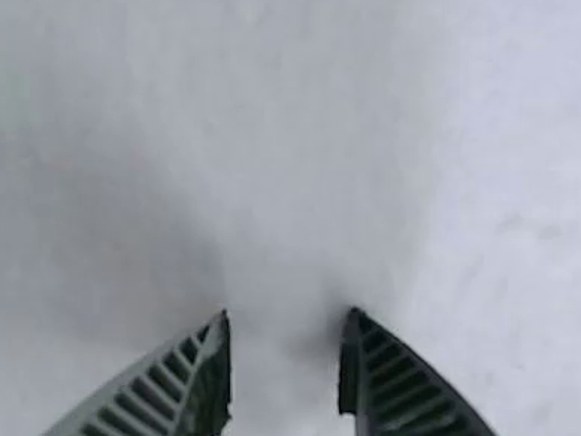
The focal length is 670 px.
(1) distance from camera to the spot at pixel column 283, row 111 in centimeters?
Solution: 11.9
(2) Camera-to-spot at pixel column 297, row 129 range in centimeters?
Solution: 12.0
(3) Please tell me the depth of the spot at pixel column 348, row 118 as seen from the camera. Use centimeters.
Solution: 12.0
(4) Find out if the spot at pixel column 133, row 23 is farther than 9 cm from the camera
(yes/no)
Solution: yes
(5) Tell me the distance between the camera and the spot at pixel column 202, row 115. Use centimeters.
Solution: 12.0
